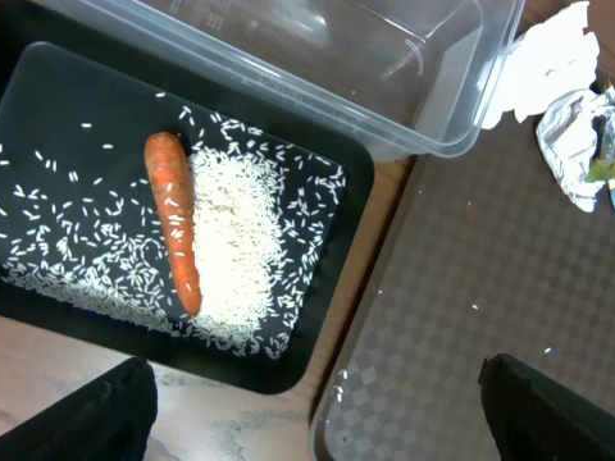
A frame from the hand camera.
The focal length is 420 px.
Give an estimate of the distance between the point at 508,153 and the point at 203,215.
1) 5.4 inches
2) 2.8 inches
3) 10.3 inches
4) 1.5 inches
3
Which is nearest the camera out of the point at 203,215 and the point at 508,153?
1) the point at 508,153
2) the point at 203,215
2
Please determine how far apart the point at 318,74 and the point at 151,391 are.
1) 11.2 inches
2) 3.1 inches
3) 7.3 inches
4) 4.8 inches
1
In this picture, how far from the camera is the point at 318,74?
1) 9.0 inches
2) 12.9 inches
2
